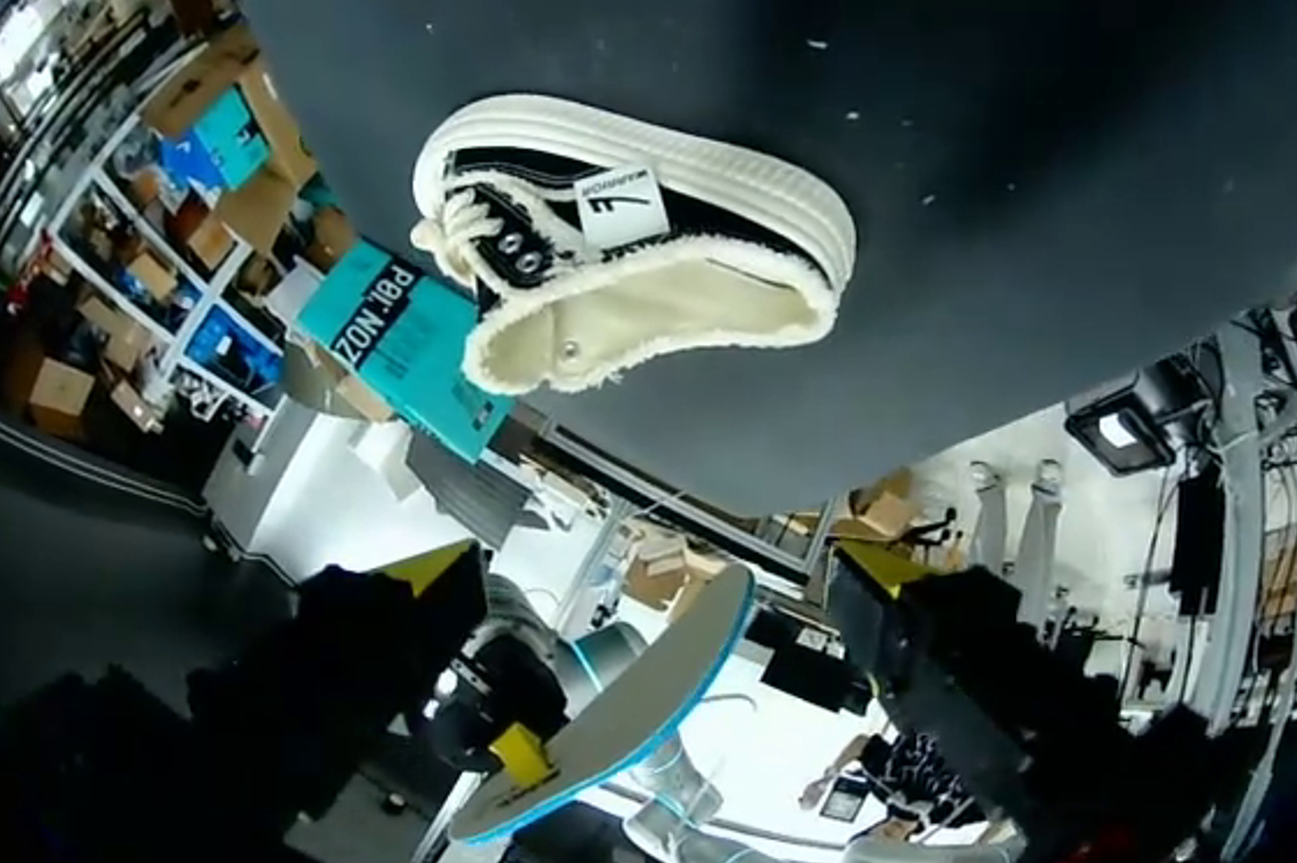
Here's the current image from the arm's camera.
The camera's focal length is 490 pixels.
What is the distance between the camera and the shoebox near (393, 325) (centimetres)? Tell me briefly.
That's 52.0 centimeters.
Estimate depth: the shoe near (613, 240). I need it in centimetres. Tell me briefly.
Close to 19.1 centimeters.
I'm about to grab the shoe near (613, 240). How wide is it (centimetres)? Tell me briefly.
About 12.0 centimeters across.
